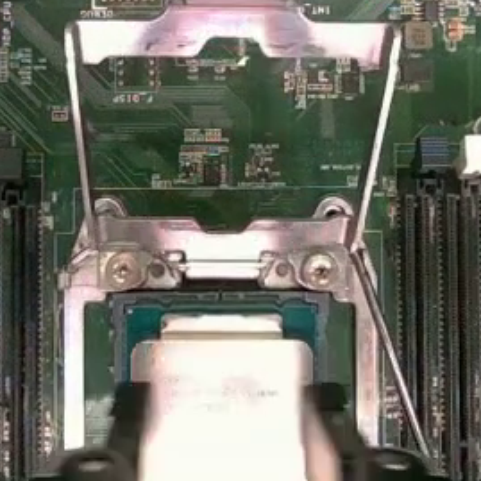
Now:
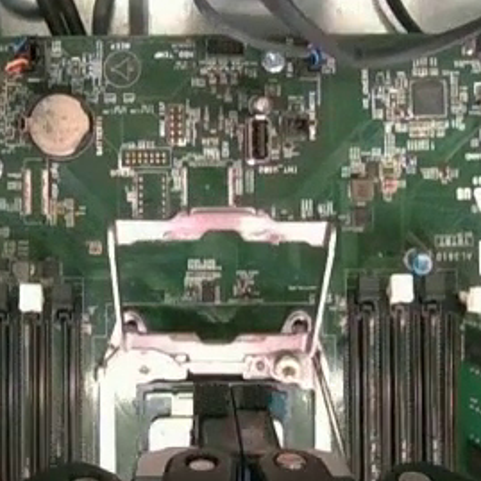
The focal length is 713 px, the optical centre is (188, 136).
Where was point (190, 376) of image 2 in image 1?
[186, 282]
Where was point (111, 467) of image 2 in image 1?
[79, 408]
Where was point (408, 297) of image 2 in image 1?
out of view
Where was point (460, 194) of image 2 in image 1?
out of view
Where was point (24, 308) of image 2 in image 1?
out of view
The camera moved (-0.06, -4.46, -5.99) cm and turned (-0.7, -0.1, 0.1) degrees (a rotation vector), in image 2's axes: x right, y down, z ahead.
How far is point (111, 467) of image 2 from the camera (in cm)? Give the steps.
In image 1: (79, 408)
Lens distortion: small
With the camera's turn undone = (79, 408) rotated by (0.7, 0.1, -0.1) degrees = (81, 398)
Parallax in y = 398 − 467 = -69 px
Pixels from centre = 398 − 136 = 262 px
Depth = (focal length × move down − pixels from centre × move ahead) ÷ parallax = (713 × (-4.46) − 262 × (-5.99)) ÷ (-69) = (-3179.98 − (-1569.38)) ÷ (-69) = -1610.6 ÷ (-69) = 23.3 cm
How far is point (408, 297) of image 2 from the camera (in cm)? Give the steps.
In image 1: out of view, so can't triangulate
Depth by eye ≈ 21.6 cm
